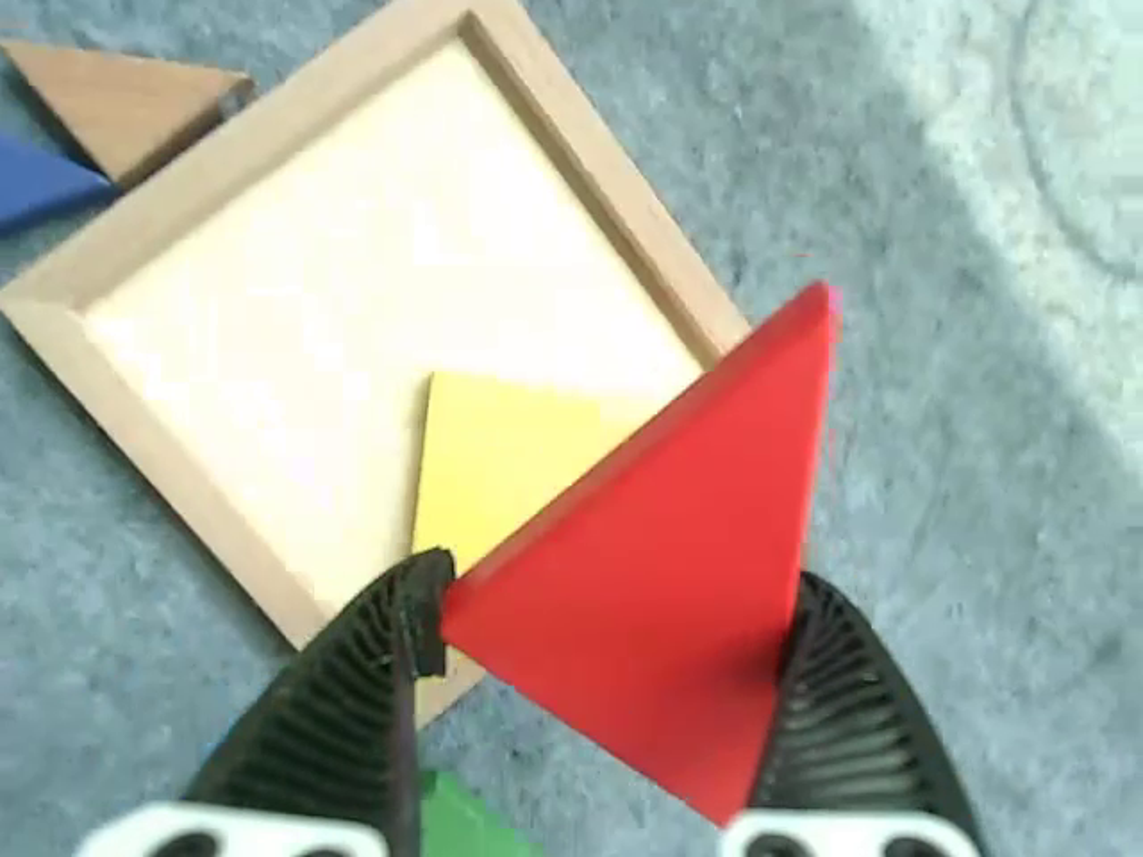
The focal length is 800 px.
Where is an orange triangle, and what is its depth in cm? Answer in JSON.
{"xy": [133, 111], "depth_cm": 15.9}
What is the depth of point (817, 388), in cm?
9.5
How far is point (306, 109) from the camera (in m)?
0.165
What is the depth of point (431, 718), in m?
0.175
